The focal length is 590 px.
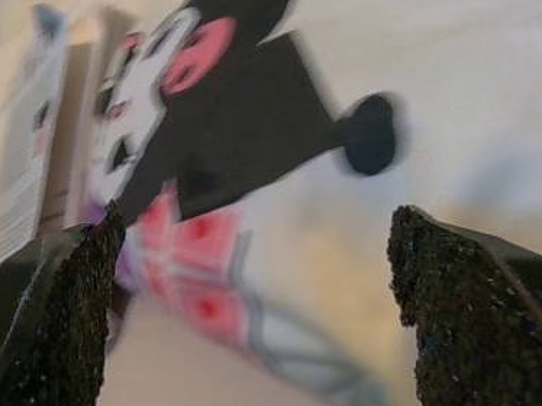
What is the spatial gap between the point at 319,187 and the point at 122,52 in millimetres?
211

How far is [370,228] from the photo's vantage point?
0.471ft

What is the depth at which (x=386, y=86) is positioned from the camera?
0.153 metres

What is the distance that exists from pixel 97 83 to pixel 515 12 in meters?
0.236

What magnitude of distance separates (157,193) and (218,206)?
38mm

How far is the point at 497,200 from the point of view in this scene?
12.4 centimetres

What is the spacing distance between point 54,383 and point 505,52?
0.382 feet

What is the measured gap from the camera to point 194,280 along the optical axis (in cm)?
19.4

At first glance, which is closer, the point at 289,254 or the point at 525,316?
the point at 525,316

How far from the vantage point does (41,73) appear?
35.0 cm

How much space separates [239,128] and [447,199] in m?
0.080

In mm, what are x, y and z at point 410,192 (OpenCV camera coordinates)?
(31, -3, 137)

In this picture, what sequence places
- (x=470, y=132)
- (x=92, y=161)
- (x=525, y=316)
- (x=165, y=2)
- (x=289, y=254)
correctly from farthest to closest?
(x=165, y=2) → (x=92, y=161) → (x=289, y=254) → (x=470, y=132) → (x=525, y=316)

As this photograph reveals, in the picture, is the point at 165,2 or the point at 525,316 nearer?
the point at 525,316

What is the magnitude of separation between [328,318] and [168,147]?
3.84 inches

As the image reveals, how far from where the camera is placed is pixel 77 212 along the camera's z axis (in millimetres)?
289

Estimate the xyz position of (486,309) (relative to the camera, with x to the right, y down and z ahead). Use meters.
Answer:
(0.028, 0.014, 0.082)

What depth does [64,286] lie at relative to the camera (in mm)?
76

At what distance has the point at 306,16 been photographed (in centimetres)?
20.2

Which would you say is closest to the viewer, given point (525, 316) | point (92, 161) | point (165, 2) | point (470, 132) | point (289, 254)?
point (525, 316)

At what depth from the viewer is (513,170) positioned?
0.124 m

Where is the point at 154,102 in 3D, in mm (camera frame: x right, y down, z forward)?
(-49, -42, 243)

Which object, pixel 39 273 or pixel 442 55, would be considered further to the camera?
pixel 442 55
